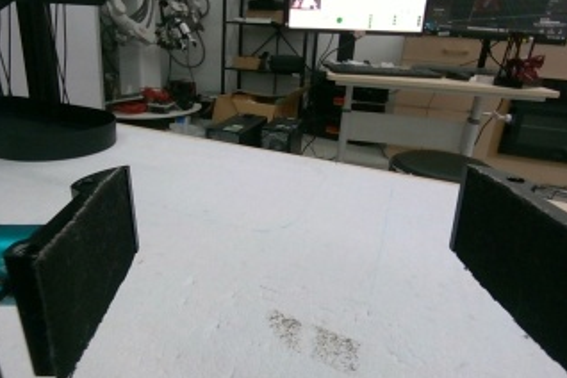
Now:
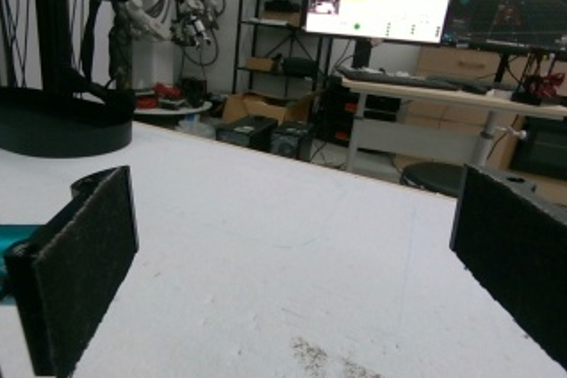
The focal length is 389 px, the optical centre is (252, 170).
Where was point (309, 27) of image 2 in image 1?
[292, 23]
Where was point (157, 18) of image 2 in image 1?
[142, 23]
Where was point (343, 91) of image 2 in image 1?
[329, 85]
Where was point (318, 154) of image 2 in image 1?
[308, 148]
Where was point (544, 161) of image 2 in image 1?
[532, 143]
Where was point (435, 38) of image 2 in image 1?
[417, 27]
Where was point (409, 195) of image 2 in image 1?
[387, 177]
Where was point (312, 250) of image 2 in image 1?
[291, 232]
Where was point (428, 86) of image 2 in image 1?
[413, 75]
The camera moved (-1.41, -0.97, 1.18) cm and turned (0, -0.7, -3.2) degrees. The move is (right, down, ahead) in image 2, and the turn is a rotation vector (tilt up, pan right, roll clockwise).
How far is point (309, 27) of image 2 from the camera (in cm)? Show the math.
In image 1: (292, 23)
Lens distortion: small
With the camera's turn undone = (292, 23) rotated by (0, 0.7, 3.2) degrees = (305, 25)
Shift in x = 305 - 309 = -4 px, too small to triangulate
Depth by eye ≈ 171.5 cm
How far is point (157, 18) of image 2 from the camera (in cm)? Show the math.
In image 1: (142, 23)
Lens distortion: small
With the camera's turn undone = (142, 23) rotated by (0, 0.7, 3.2) degrees = (155, 18)
Shift in x = 155 - 157 = -2 px, too small to triangulate
Depth by eye ≈ 289.9 cm
